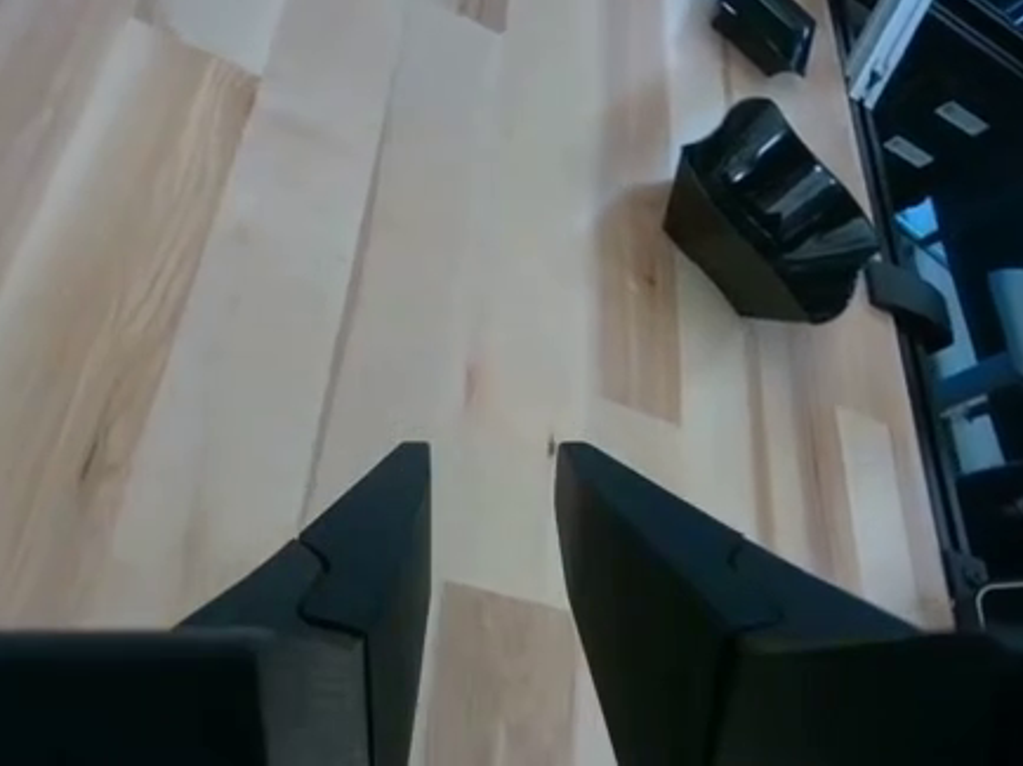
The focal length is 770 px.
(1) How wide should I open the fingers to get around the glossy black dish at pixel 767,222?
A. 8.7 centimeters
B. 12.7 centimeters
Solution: A
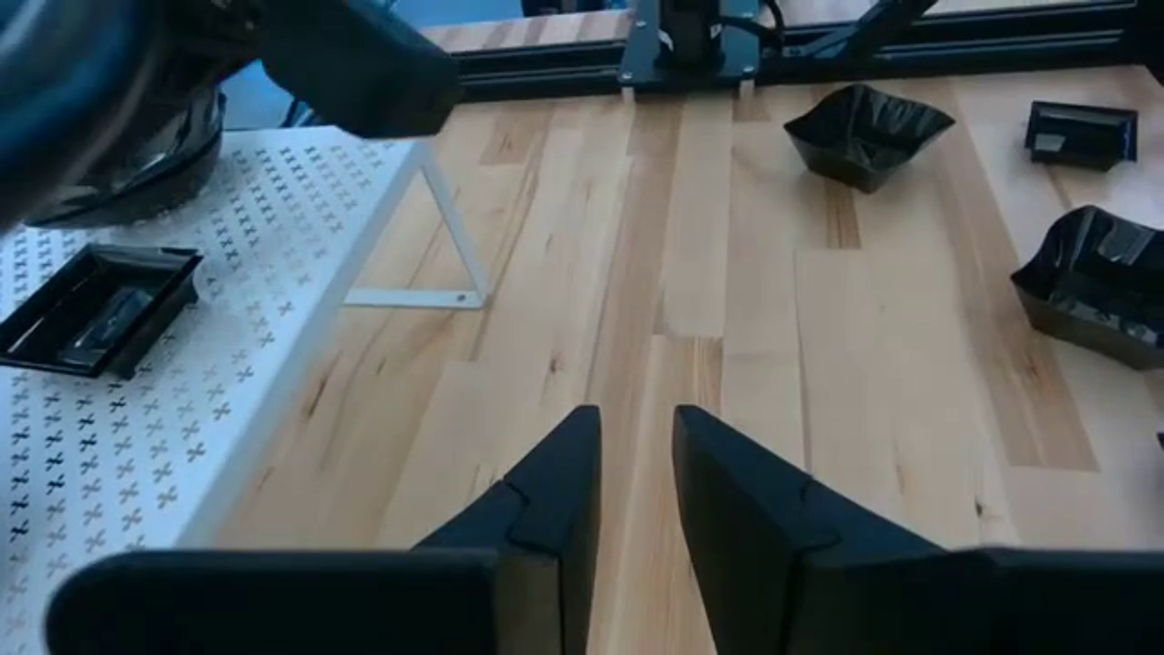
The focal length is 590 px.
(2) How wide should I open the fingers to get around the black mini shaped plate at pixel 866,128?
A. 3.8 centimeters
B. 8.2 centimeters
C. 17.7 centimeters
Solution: B
